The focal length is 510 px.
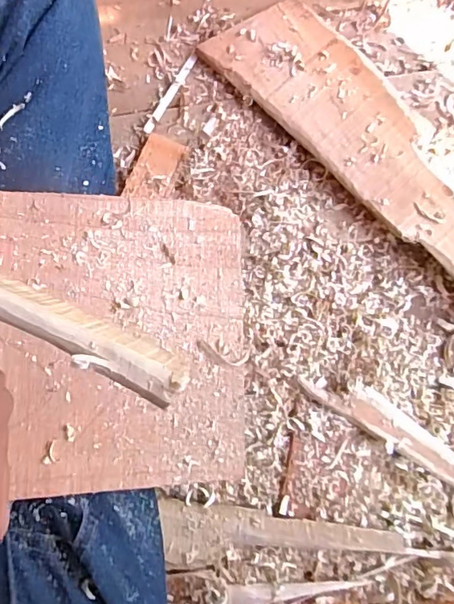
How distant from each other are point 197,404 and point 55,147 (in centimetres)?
20.6

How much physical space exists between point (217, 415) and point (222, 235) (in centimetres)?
12.8

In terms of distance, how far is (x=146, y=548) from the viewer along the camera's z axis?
1.240ft

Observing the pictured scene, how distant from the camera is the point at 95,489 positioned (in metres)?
0.349

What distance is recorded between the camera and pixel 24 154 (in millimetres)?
311

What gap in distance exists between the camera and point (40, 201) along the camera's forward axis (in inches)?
12.46

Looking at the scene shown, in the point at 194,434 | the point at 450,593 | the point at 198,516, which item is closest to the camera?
the point at 194,434

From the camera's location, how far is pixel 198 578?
0.507 metres

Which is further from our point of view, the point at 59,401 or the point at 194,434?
the point at 194,434

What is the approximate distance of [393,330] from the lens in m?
0.575

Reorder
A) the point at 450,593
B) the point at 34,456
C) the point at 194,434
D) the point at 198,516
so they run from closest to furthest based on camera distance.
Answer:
the point at 34,456, the point at 194,434, the point at 198,516, the point at 450,593

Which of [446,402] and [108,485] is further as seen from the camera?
[446,402]

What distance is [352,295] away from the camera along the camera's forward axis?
0.569 meters

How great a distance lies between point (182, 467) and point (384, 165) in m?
0.362

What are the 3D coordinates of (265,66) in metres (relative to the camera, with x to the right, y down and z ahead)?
(0.038, -0.258, 0.538)

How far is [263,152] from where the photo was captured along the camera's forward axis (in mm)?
556

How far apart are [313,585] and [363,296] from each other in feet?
0.895

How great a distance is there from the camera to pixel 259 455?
1.754ft

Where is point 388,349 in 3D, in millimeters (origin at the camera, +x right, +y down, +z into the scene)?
(152, 41, 574)

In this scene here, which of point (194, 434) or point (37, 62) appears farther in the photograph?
point (194, 434)

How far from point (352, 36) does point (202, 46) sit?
173mm

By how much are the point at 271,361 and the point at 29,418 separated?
280 mm

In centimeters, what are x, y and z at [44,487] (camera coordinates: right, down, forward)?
(-12.3, 12.0, 33.5)
